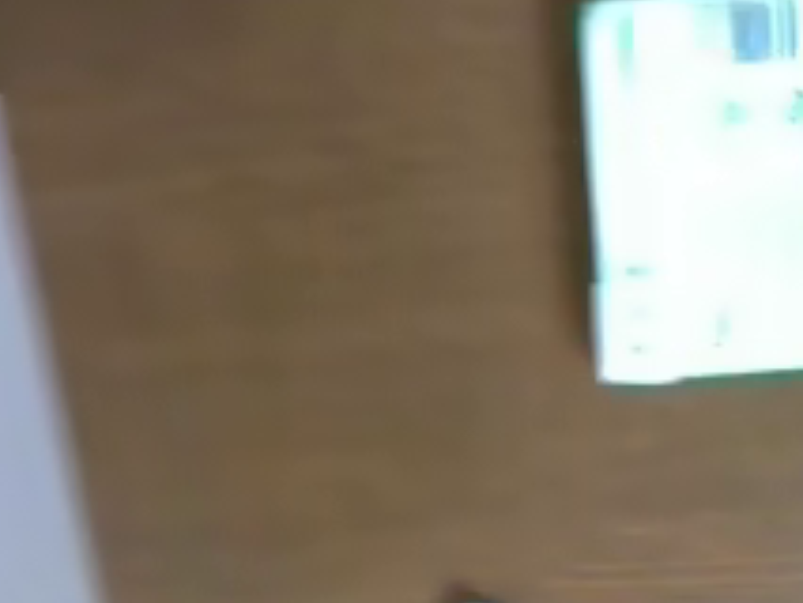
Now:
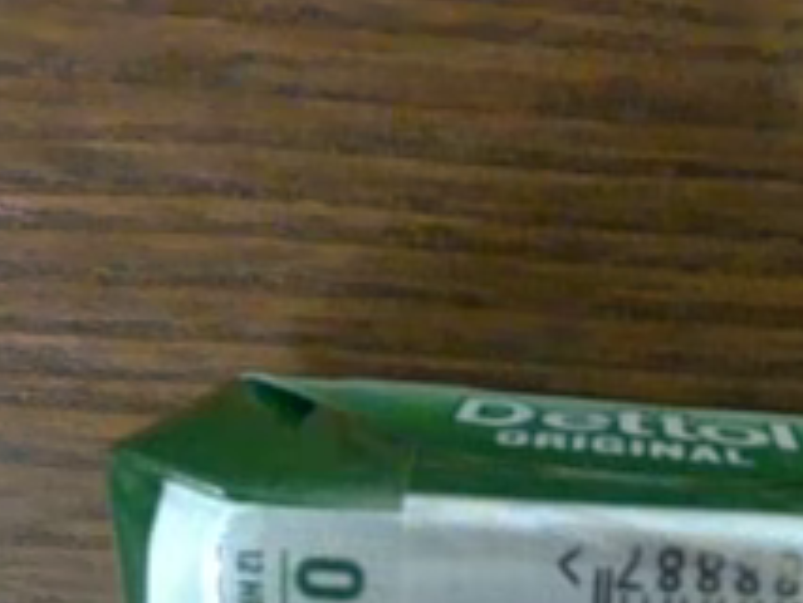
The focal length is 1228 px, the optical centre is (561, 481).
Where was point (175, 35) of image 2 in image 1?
out of view
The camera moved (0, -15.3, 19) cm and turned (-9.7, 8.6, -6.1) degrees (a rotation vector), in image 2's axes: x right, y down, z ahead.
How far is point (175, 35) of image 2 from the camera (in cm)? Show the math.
In image 1: out of view, so can't triangulate
Depth by eye ≈ 8.1 cm
